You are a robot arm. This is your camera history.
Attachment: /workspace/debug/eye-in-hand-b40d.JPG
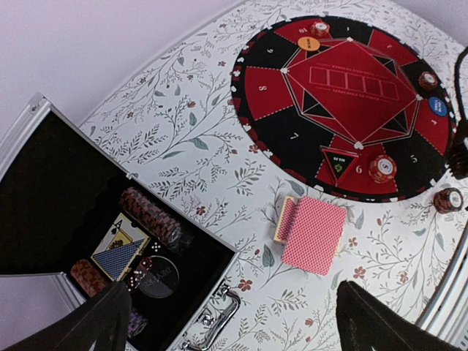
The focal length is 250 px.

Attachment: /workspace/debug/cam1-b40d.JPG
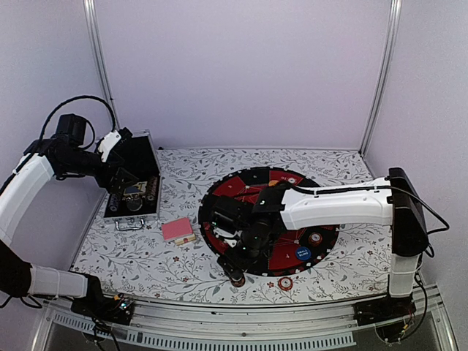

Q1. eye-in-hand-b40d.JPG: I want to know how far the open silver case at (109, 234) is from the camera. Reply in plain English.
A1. Estimated at 338 millimeters.

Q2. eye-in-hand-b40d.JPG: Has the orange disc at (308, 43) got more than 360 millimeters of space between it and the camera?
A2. Yep.

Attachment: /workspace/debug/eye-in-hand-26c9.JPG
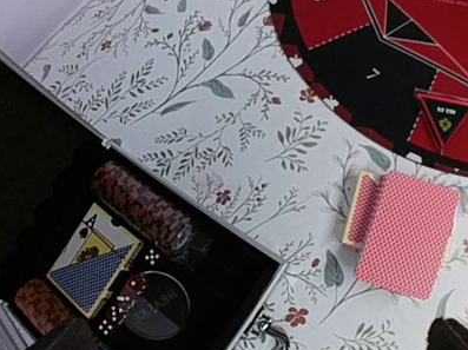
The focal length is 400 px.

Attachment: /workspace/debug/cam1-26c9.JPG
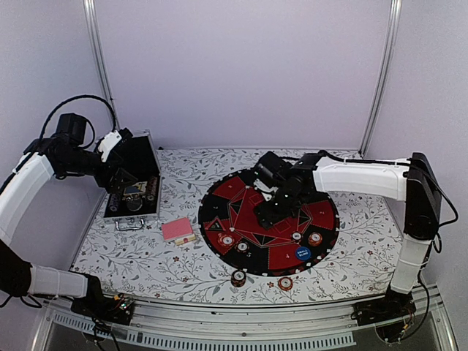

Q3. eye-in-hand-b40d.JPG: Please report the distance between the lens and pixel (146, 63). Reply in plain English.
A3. Maybe 513 millimeters.

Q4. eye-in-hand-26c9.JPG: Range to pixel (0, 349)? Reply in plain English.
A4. The depth is 389 millimeters.

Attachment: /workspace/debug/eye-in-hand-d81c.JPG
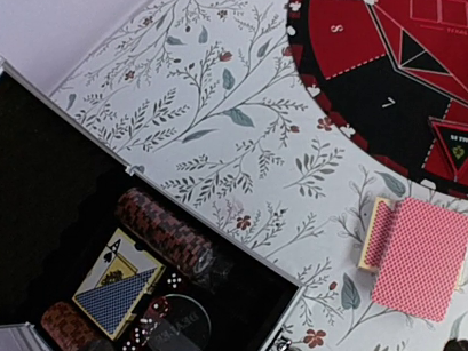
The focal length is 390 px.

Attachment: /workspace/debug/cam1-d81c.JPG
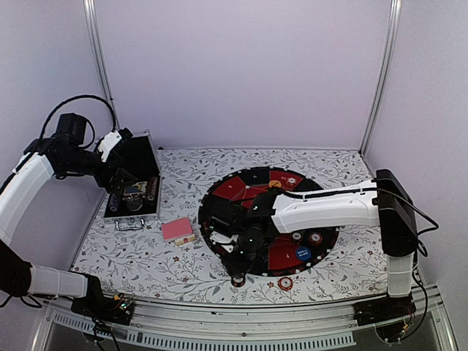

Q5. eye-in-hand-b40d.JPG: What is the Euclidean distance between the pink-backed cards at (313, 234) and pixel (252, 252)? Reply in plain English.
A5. I'd say 89 millimeters.

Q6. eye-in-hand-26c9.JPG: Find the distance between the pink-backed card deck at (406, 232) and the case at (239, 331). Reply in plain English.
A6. Roughly 150 millimeters.

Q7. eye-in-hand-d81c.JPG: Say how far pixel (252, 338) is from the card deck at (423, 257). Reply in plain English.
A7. approx 156 millimeters

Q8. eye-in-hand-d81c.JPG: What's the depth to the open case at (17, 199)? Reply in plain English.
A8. I'd estimate 267 millimeters.

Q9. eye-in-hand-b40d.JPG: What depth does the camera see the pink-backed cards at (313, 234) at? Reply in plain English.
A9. Estimated at 298 millimeters.

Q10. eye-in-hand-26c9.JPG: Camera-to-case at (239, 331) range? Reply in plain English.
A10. It's about 299 millimeters away.

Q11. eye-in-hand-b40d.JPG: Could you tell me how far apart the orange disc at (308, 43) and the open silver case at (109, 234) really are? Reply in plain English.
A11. Just about 531 millimeters.

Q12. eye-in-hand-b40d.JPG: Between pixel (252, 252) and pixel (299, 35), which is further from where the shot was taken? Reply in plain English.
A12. The more distant is pixel (299, 35).

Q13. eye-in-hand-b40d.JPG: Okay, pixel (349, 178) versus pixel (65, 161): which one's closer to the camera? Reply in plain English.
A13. Pixel (65, 161) is in front.

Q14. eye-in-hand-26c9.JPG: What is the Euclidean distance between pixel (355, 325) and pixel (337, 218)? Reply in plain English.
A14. 95 millimeters or so.

